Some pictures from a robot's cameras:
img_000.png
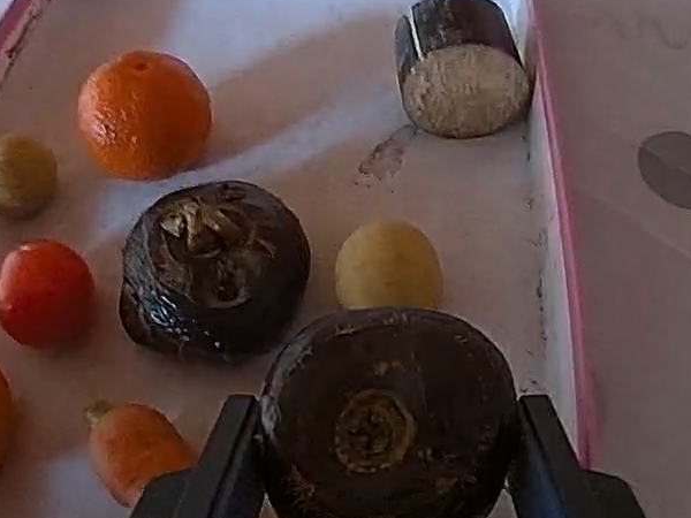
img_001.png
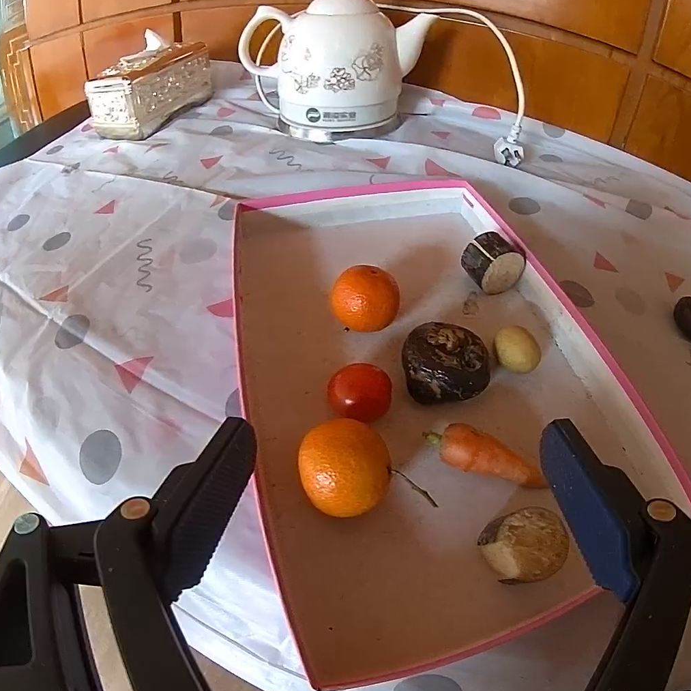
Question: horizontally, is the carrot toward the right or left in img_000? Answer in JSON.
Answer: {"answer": "left"}

